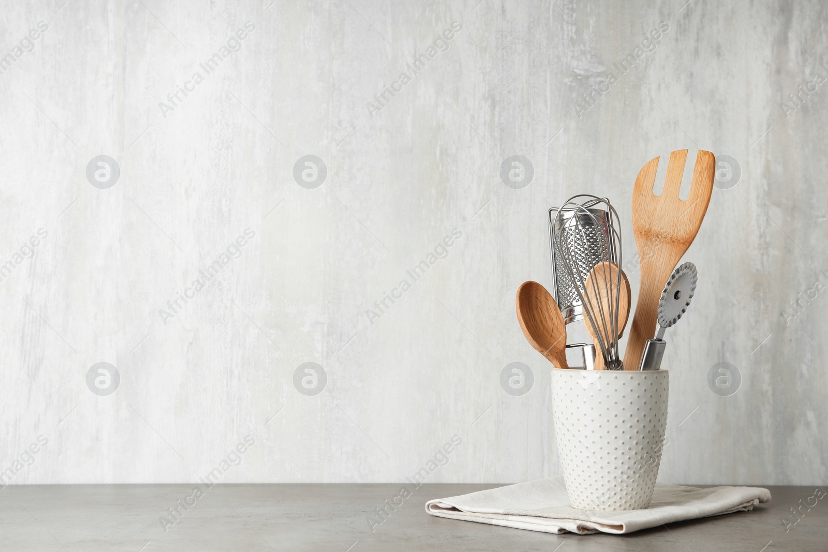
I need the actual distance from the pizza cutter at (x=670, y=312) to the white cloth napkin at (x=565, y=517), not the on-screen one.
Approximately 19.3 centimeters.
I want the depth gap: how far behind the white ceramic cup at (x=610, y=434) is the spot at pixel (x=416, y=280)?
Approximately 20.3 centimeters.
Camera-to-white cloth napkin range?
Approximately 70.8 centimeters.
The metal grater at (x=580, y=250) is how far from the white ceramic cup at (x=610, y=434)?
Approximately 16.7 centimeters.
